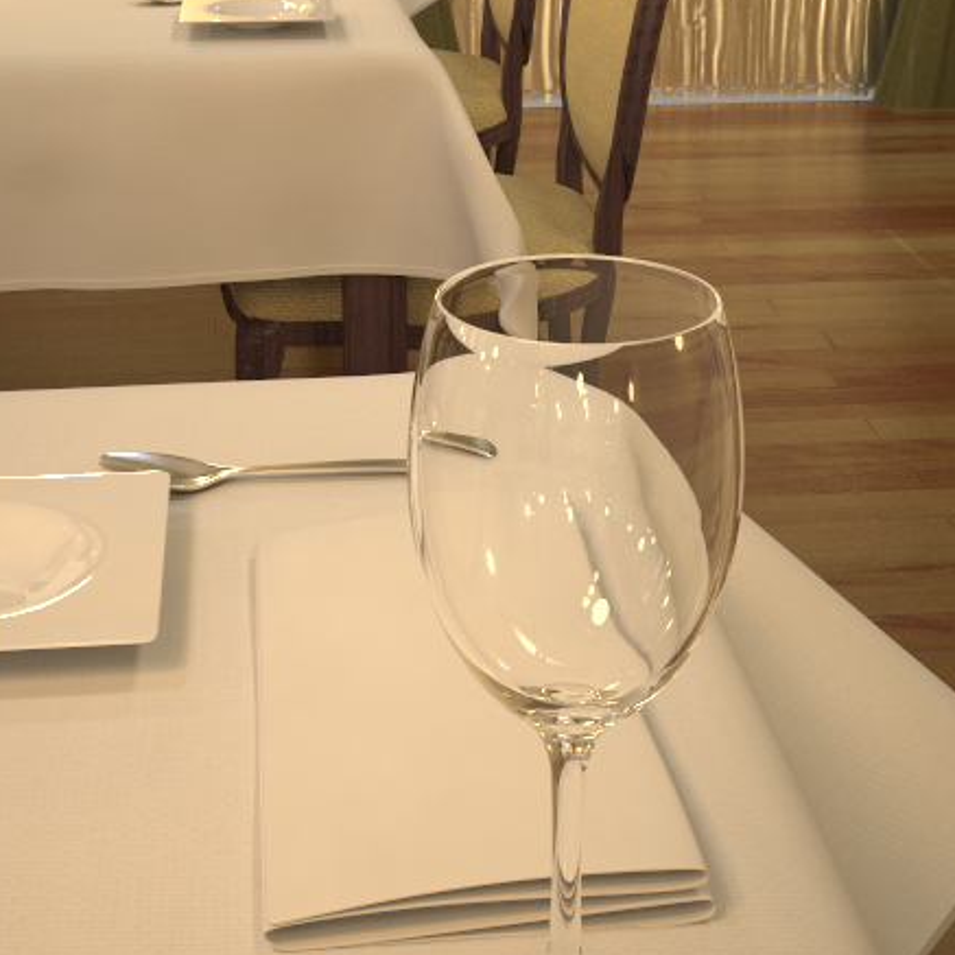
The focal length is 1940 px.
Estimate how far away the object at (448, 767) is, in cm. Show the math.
Endpoints: (257, 873), (708, 873)
Actual size: about 17.0 cm
Apparent size = 708 - 257 = 451 px
Distance = focal length * actual size / apparent size = 1940 * 17.0 / 451 = 73.1 cm
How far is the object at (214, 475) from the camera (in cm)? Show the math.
Endpoints: (99, 464), (406, 472)
Actual size: about 14.8 cm
Apparent size = sqrt((406 - 99)^2 + (472 - 464)^2) = 307 px
Distance = focal length * actual size / apparent size = 1940 * 14.8 / 307 = 93.5 cm
